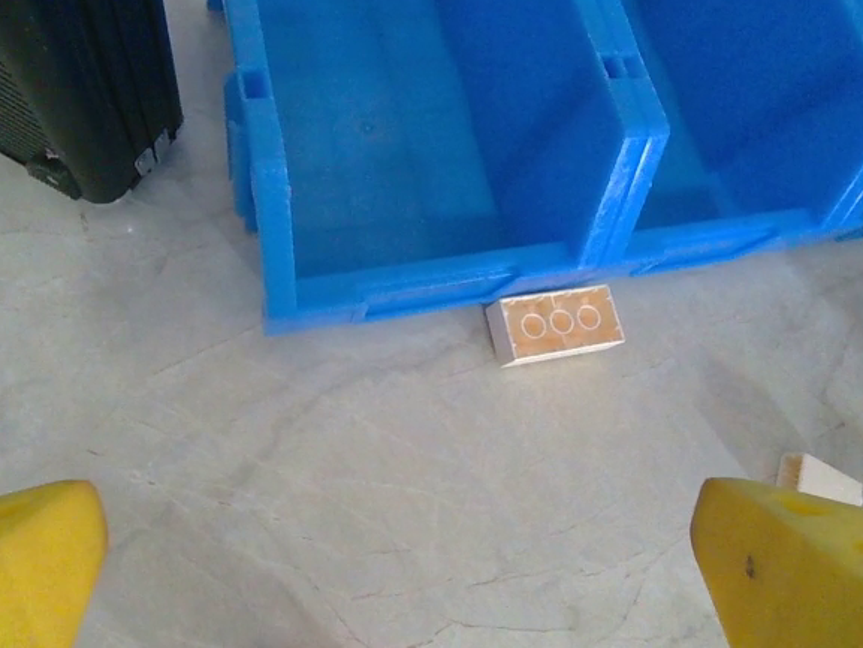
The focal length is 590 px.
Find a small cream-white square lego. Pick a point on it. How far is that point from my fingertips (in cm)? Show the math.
Where the fingertips would meet: pixel (397, 513), depth ≈ 9.3 cm
Small cream-white square lego: pixel (539, 326), depth ≈ 29.4 cm
Ahead = object depth - fingertip depth = 29.4 - 9.3 = 20.1 cm
Right of the fingertips ≈ 7.3 cm
Down from the fingertips ≈ -1.7 cm
Total distance = √(ahead² + right² + down²) = √(20.1² + 7.3² + (-1.7)²) = 21.5 cm
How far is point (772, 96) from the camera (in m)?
0.33
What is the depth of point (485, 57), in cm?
32.2
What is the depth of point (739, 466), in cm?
32.0
